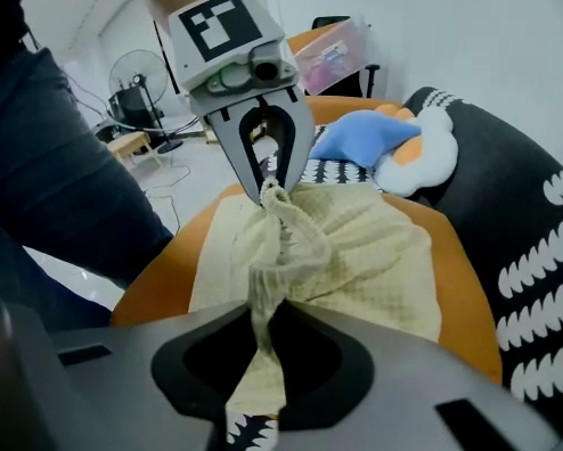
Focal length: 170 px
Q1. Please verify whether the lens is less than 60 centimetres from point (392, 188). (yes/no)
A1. yes

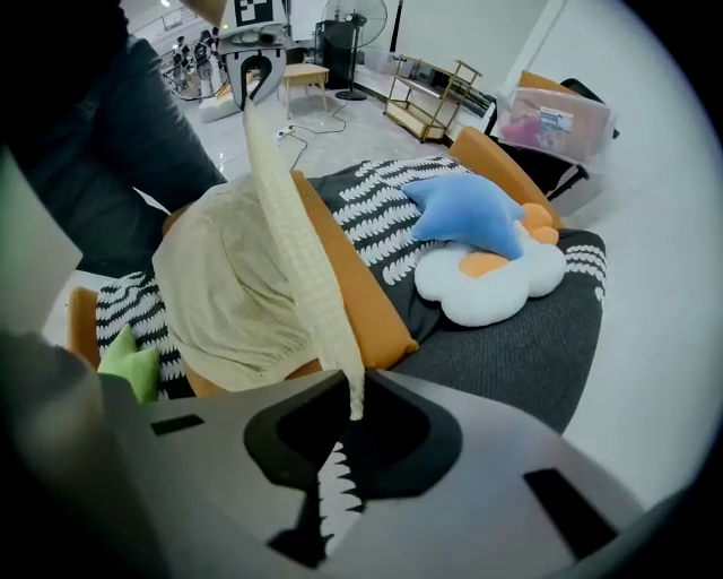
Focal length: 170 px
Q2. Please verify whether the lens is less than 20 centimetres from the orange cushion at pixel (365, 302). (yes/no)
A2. no

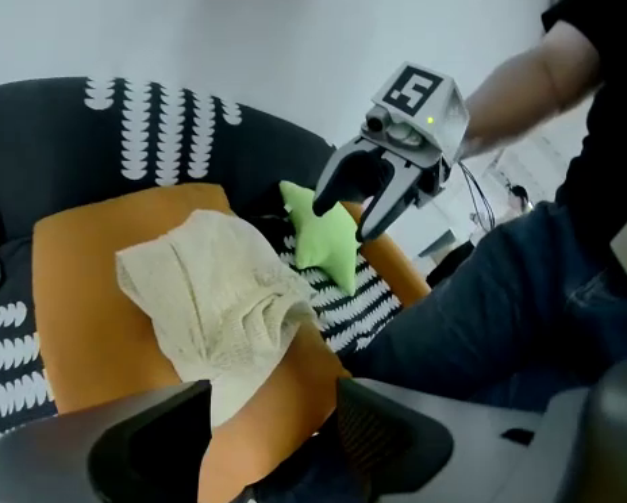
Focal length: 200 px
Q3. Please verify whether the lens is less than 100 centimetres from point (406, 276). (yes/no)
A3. yes

